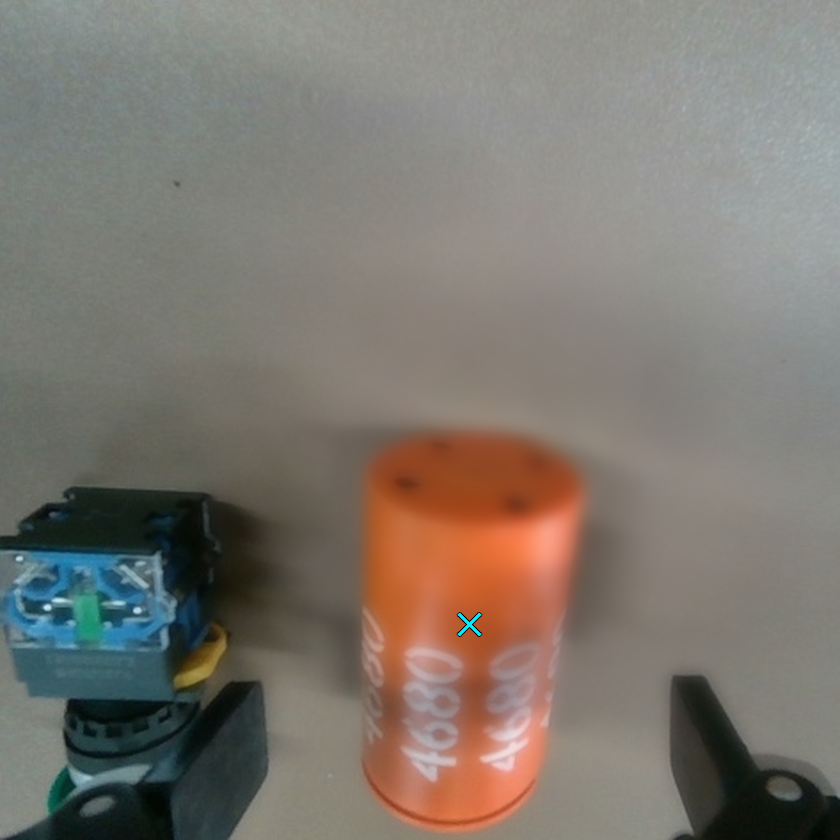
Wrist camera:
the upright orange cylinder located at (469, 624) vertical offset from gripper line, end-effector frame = Up: 28 millimetres
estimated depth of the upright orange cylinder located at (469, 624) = 133 millimetres
